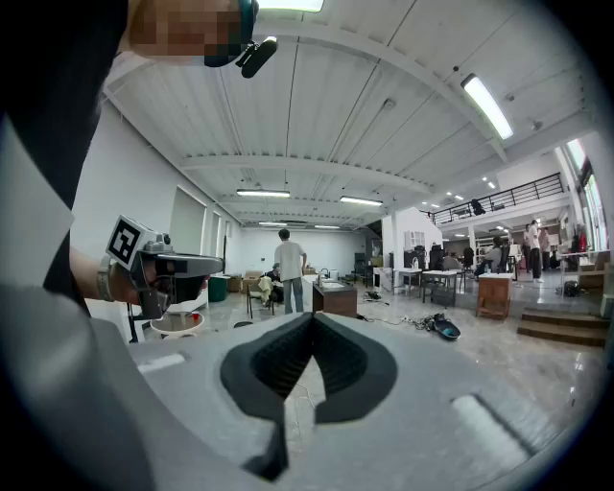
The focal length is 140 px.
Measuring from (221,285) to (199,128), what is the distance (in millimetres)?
3333

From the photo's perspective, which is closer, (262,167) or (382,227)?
(262,167)

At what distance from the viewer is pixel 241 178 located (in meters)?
2.945

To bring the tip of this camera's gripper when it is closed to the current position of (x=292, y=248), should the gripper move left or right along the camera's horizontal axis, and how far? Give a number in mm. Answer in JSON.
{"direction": "left", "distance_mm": 297}

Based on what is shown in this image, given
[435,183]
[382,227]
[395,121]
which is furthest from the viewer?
[382,227]

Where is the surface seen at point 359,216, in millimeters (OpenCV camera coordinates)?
(1844, -892, 5225)

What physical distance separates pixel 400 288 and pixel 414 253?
1.158 meters

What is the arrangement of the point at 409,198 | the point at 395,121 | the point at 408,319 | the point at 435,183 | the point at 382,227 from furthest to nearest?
the point at 382,227 → the point at 409,198 → the point at 435,183 → the point at 408,319 → the point at 395,121

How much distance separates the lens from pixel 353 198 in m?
3.338

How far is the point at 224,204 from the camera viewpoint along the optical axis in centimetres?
422.1

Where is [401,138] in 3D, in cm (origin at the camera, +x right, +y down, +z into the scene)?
(137.1, -152.4, 169.3)

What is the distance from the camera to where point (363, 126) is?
1.589 metres

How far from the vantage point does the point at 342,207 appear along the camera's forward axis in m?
4.546

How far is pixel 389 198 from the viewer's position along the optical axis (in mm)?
3994

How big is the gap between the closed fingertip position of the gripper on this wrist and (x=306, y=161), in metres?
2.648

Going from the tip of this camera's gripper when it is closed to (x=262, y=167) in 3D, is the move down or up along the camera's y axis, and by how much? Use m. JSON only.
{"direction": "up", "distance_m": 1.306}

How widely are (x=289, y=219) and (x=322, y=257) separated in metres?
1.985

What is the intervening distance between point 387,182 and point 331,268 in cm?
384.5

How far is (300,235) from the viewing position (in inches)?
223.76

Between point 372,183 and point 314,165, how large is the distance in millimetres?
1645

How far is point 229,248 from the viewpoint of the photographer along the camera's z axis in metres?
5.008

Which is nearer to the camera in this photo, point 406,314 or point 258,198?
point 406,314

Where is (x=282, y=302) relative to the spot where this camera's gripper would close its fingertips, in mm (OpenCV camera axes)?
(-686, 1526, 3338)

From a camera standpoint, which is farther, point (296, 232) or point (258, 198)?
point (296, 232)

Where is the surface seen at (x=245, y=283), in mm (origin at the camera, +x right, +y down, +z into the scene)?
(-1892, 1266, 3920)

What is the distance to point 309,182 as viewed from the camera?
322.1 centimetres

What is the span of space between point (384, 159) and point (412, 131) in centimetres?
75.1
